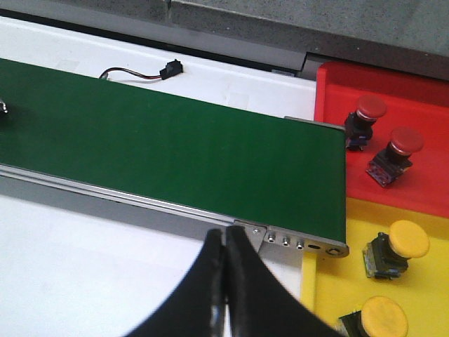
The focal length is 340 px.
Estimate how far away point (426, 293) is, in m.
0.38
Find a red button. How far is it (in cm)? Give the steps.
Pixel: (407, 140)
Edges: (391, 140), (423, 140)
Size in the image = 423 - 391 = 32 px
Actual size ≈ 3.7 cm
Distance from the camera = focal length * actual size / size in the image = 340 * 3.7 / 32 = 39.3 cm
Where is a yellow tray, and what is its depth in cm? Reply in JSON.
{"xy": [335, 287], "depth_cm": 37.6}
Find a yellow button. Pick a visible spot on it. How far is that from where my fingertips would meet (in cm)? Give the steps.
Where the fingertips would meet: pixel (231, 255), depth ≈ 11.7 cm
Yellow button: pixel (384, 319), depth ≈ 28.6 cm
Ahead = object depth - fingertip depth = 28.6 - 11.7 = 16.9 cm
Right of the fingertips ≈ 13.0 cm
Down from the fingertips ≈ 9.9 cm
Total distance = sqrt(ahead^2 + right^2 + down^2) = sqrt(16.9^2 + 13.0^2 + 9.9^2) = 23.5 cm
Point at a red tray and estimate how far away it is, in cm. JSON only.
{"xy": [417, 101], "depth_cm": 56.1}
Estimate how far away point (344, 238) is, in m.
0.34
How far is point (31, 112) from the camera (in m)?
0.40
